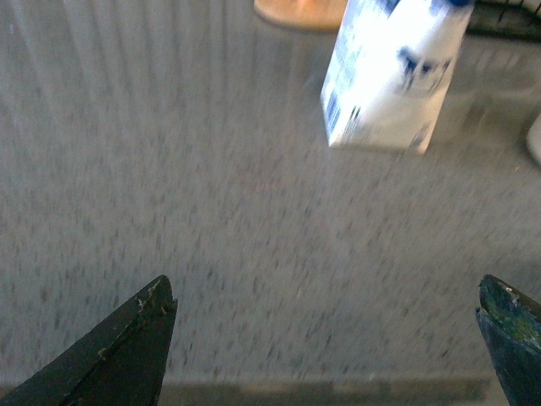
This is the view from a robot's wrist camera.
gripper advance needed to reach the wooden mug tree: 42.4 centimeters
